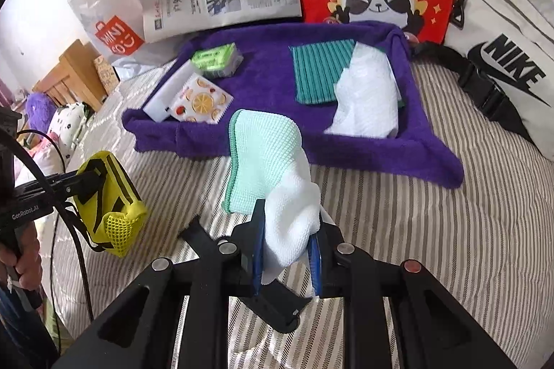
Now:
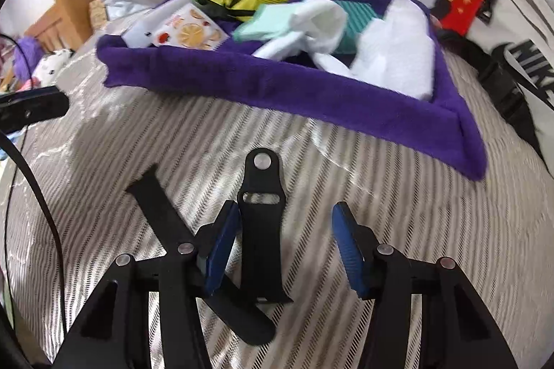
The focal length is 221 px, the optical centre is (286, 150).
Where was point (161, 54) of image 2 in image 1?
[183, 128]
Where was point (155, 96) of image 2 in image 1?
[185, 159]
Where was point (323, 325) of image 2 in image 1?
[331, 314]
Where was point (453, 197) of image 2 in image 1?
[431, 207]
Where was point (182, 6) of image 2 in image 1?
[189, 77]
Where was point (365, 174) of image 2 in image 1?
[352, 201]
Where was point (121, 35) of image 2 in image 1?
[142, 109]
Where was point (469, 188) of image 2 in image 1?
[447, 196]
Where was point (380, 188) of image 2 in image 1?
[365, 211]
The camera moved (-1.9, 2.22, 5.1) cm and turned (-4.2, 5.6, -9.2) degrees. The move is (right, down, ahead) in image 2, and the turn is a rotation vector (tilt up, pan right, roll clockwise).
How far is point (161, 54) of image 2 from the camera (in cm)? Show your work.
Match in image 1: (183, 128)
Lens distortion: too large to triangulate
Depth ≈ 14.2 cm
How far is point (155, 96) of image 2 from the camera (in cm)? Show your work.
Match in image 1: (185, 159)
Lens distortion: too large to triangulate
Depth ≈ 17.0 cm
